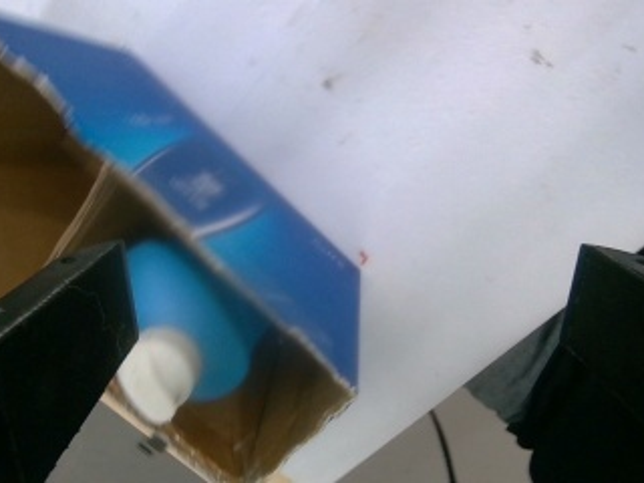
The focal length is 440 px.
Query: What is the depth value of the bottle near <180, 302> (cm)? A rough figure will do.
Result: 19 cm
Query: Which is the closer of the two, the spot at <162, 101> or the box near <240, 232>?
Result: the box near <240, 232>
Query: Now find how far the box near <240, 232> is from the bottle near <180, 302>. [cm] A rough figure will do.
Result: 5 cm
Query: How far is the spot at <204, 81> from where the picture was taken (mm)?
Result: 324 mm
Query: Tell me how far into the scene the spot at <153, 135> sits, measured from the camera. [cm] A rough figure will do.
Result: 24 cm
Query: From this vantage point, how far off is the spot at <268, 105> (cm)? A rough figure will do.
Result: 33 cm
